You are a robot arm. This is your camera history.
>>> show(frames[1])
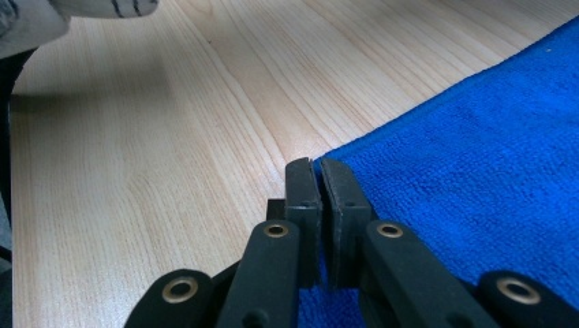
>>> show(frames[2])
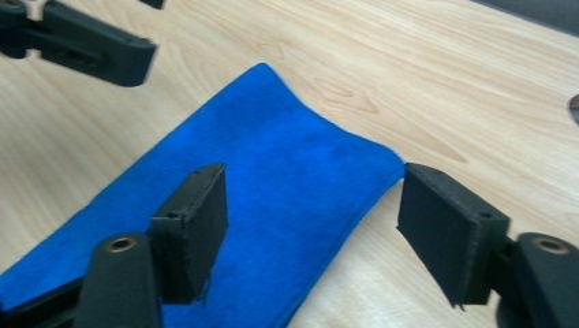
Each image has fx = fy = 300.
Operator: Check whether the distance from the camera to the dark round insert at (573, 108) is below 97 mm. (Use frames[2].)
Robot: no
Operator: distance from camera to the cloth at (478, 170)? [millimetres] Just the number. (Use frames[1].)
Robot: 102
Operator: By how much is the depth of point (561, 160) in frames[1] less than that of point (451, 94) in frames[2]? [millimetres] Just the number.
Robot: 135
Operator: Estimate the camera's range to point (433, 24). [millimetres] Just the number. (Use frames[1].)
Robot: 167
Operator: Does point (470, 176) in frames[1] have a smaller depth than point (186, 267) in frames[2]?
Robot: no
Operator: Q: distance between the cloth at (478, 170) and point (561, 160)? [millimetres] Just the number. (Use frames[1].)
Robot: 30
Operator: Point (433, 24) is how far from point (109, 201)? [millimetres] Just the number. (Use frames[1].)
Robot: 191
